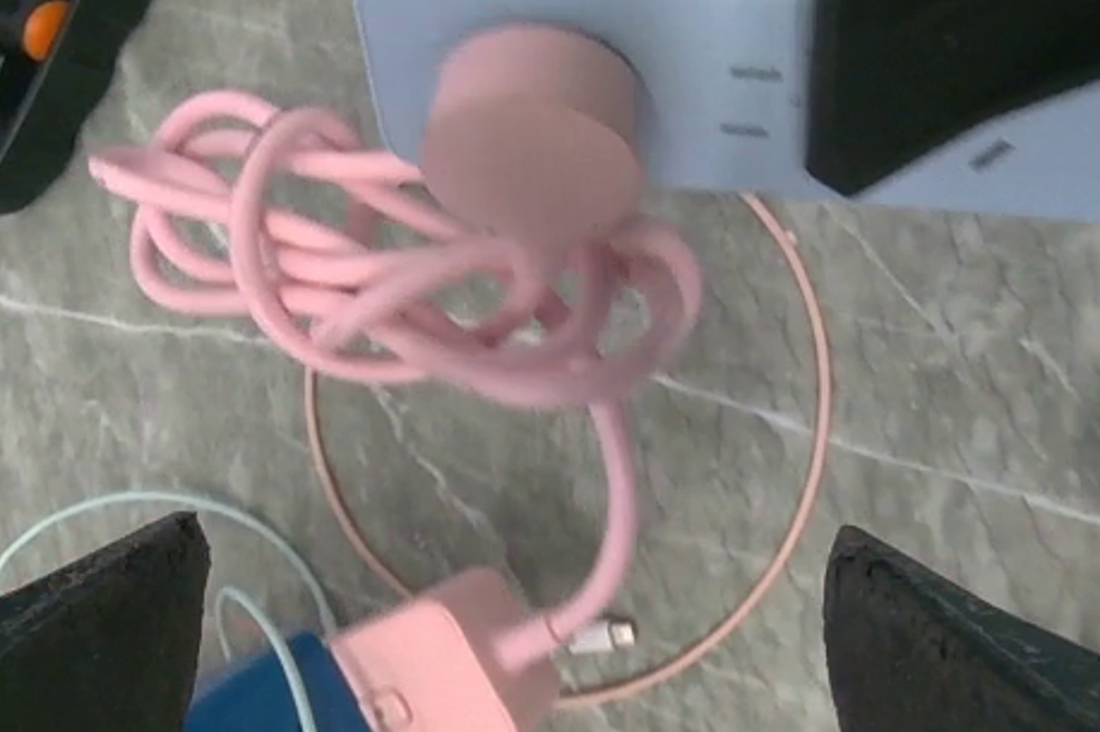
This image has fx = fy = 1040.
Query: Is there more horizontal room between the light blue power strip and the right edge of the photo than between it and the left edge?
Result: No
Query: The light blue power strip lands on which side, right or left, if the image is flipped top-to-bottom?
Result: Right
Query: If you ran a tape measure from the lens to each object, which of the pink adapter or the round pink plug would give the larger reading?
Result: The pink adapter
